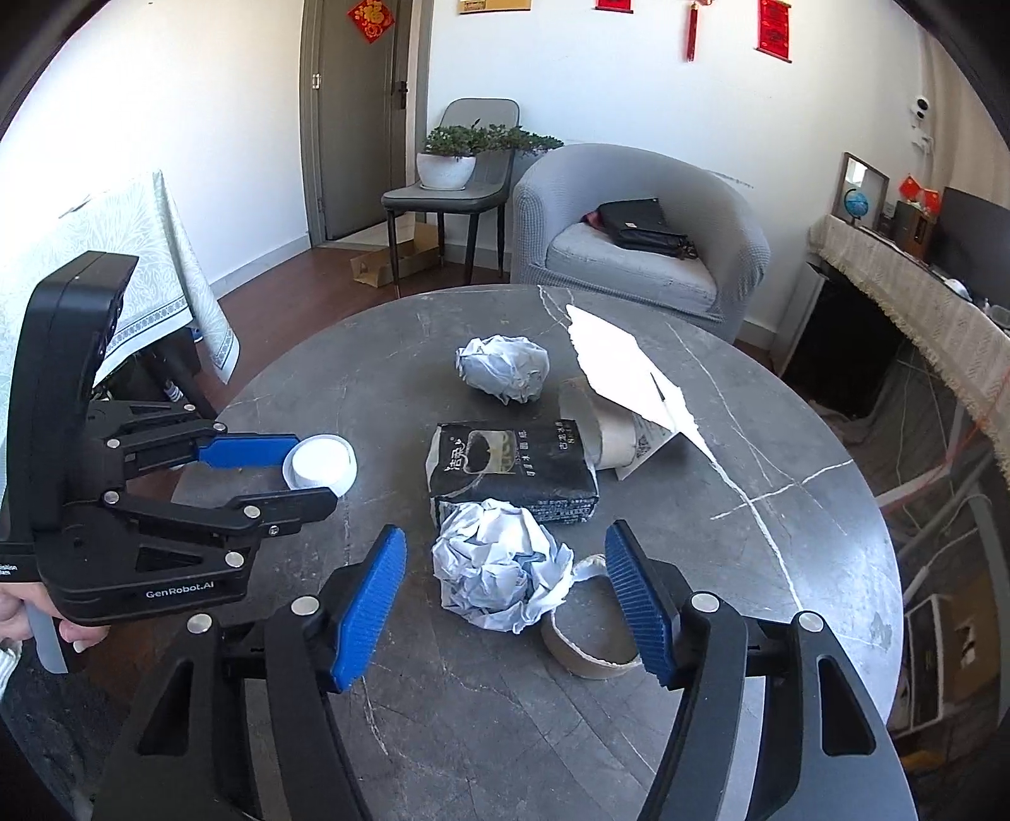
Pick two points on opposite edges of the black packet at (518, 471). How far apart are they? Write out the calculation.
Actual size ≈ 7.5 cm
Endpoints: (427, 474), (592, 470)
Apparent size = √((592 - 427)² + (474 - 470)²) = 165 px
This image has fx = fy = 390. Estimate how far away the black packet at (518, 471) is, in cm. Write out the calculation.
Distance = focal length × actual size / apparent size = 390 × 7.5 / 165 = 17.7 cm
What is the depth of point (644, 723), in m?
0.111
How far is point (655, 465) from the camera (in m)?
0.211
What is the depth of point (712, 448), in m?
0.224
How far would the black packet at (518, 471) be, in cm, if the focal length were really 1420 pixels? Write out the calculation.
Distance = focal length × actual size / apparent size = 1420 × 7.5 / 165 = 64.5 cm
